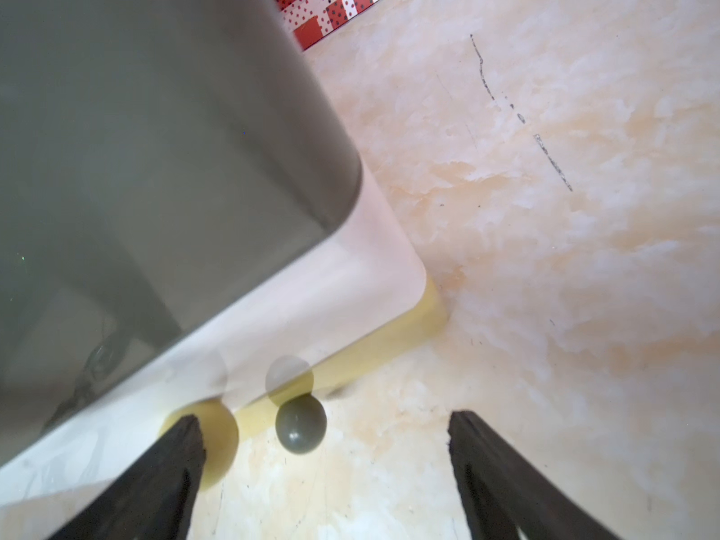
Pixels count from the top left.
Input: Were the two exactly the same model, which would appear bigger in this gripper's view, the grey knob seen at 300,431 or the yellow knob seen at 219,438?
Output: the yellow knob
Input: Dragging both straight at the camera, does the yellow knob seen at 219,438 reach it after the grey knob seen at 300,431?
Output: no
